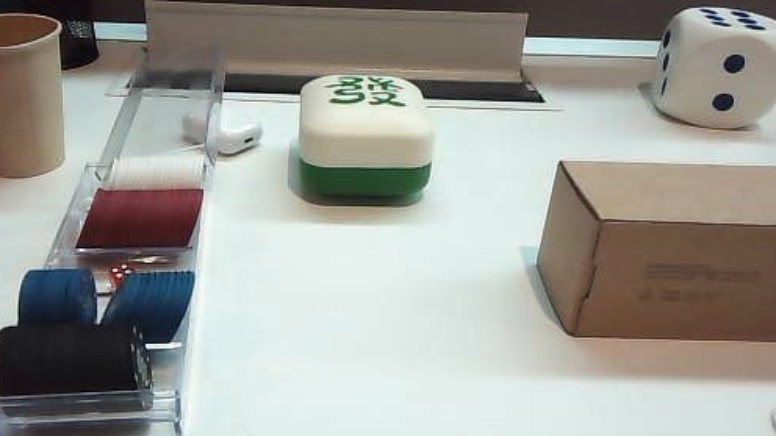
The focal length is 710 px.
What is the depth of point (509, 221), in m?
0.45
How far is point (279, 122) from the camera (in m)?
0.57
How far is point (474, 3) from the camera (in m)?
0.70
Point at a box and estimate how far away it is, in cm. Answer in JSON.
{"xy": [657, 250], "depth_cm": 32.7}
